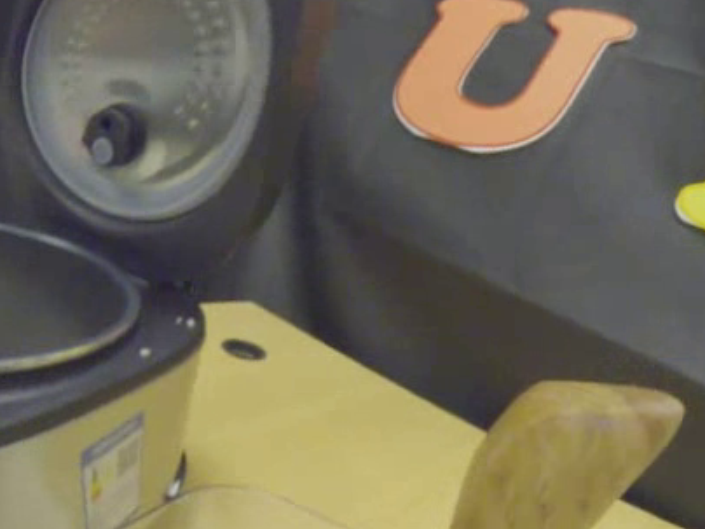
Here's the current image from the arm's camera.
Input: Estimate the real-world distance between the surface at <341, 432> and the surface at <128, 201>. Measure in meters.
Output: 0.319
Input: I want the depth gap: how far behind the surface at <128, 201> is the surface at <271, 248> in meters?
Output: 0.687
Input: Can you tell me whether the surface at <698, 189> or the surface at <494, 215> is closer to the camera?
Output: surface at <698, 189>
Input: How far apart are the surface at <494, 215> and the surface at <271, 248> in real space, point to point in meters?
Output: 0.450
